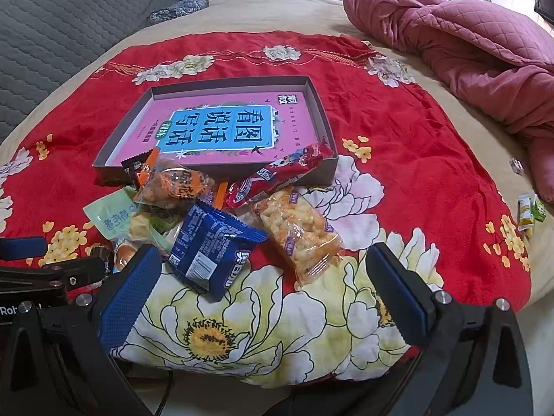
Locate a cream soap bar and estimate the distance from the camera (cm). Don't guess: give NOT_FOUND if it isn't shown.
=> NOT_FOUND
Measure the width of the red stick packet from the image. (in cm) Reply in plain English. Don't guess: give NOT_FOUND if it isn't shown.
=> Around 2.6 cm, I'd say.
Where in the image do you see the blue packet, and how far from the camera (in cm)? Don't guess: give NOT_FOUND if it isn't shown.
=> (212, 247), 17.9 cm
